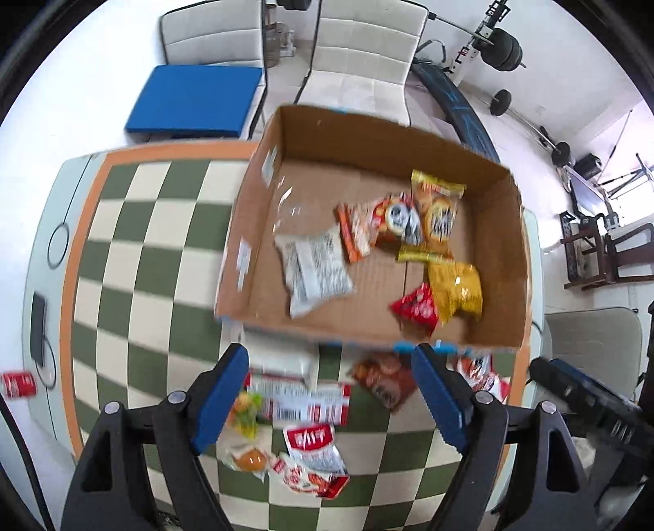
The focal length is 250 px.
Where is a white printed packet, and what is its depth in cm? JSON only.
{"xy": [316, 275], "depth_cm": 29.4}
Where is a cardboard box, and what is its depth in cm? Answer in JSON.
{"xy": [316, 159], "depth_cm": 33.6}
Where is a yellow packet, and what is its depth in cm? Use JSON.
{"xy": [437, 198], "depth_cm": 29.8}
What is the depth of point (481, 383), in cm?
29.6
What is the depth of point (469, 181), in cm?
31.3
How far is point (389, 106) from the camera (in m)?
0.782
